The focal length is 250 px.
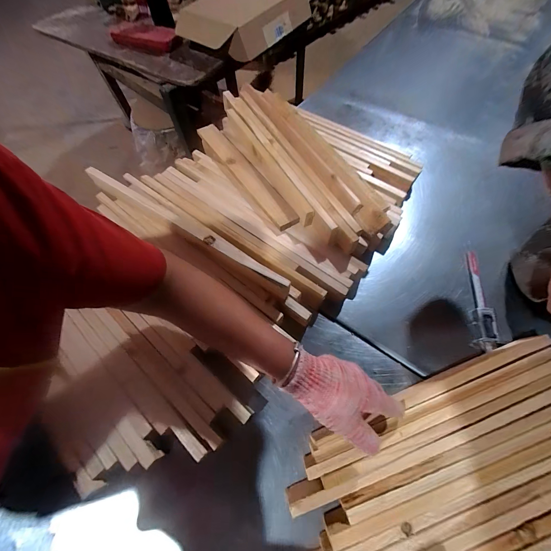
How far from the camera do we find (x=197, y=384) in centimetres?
39.4

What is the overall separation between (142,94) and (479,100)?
1.264m

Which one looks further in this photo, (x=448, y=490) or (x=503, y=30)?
(x=503, y=30)

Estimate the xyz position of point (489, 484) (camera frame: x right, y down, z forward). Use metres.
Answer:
(0.275, 0.269, 0.326)

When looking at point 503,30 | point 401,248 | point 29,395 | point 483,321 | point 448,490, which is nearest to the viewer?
point 29,395

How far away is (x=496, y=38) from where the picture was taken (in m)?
0.943

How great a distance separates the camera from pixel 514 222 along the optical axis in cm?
60.9

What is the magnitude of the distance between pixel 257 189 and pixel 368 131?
0.429 m

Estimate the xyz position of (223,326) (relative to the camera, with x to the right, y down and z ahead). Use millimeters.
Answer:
(-64, 63, 313)

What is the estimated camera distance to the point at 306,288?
0.462 m

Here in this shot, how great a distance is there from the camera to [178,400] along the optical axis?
38.4cm

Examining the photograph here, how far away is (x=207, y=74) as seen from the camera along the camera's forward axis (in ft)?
2.818

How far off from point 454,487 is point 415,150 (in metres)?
0.729

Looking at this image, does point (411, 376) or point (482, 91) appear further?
point (482, 91)

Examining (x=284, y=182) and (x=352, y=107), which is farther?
(x=352, y=107)

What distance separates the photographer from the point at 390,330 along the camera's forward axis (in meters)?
0.480

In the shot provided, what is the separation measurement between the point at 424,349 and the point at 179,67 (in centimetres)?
111.7

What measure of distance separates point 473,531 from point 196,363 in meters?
0.419

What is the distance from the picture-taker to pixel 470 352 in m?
0.449

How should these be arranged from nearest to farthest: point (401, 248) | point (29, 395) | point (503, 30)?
1. point (29, 395)
2. point (401, 248)
3. point (503, 30)

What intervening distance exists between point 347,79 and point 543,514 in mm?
1044

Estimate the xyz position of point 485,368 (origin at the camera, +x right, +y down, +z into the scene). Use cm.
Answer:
(32.0, 14.2, 38.6)

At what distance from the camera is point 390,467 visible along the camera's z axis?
0.334 meters
